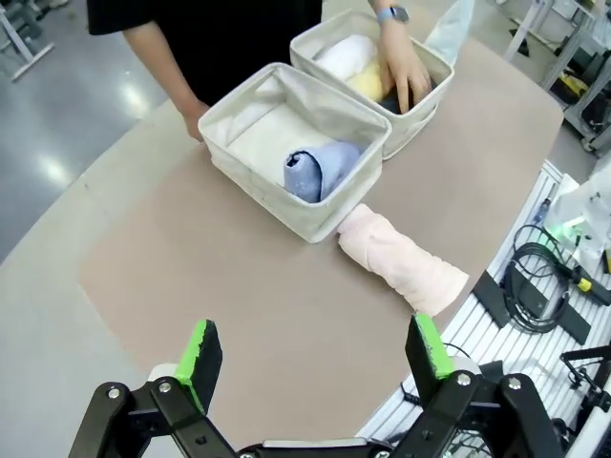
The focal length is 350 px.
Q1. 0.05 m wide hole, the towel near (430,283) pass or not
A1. Nope.

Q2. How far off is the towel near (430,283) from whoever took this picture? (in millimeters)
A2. 514 mm.

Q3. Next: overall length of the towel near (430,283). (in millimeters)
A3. 224 mm.

